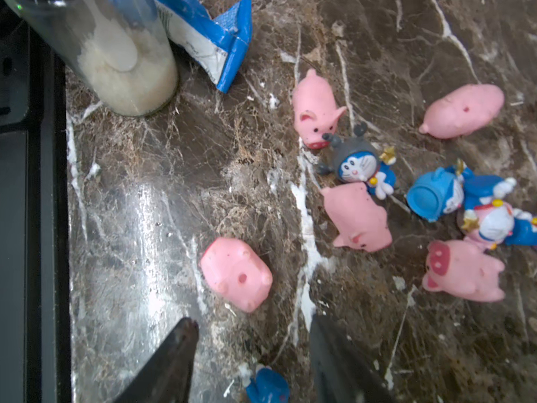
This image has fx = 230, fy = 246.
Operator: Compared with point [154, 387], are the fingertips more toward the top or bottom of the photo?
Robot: Top.
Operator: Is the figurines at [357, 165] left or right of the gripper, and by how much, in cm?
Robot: Right by 6.6 cm.
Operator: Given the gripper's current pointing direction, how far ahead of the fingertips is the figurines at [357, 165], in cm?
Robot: Approx. 8.2 cm.
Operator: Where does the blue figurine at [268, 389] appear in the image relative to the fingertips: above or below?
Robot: Below.
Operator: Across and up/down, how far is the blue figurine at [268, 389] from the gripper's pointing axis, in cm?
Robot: Right by 0.7 cm and down by 5.8 cm.
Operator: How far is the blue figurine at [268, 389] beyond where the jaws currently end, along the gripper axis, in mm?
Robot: Approx. 7 mm.
